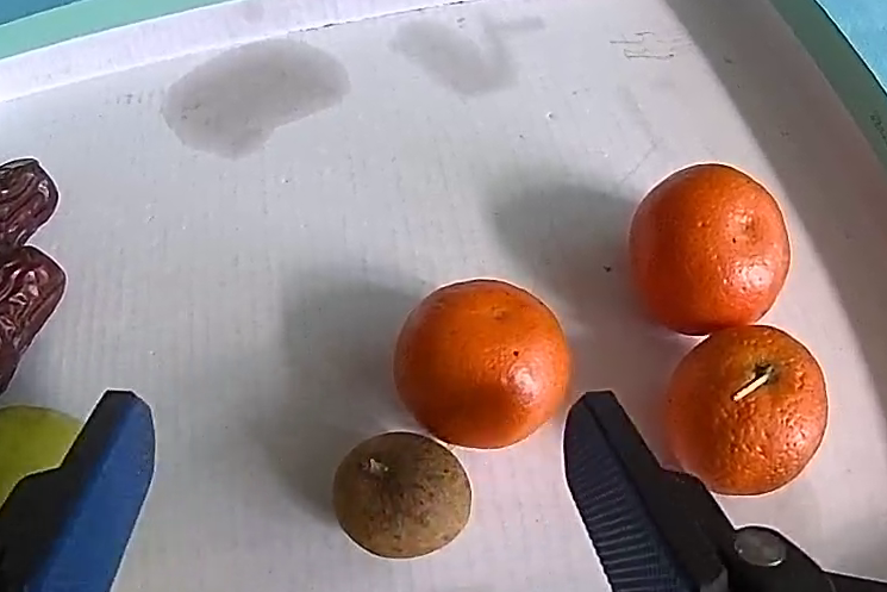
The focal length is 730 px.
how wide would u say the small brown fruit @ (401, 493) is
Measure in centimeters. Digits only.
2.6
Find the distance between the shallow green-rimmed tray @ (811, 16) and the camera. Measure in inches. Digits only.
7.2
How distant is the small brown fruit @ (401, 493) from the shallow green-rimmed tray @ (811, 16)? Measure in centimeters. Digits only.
18.0
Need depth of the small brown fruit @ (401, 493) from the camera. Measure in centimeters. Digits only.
12.5
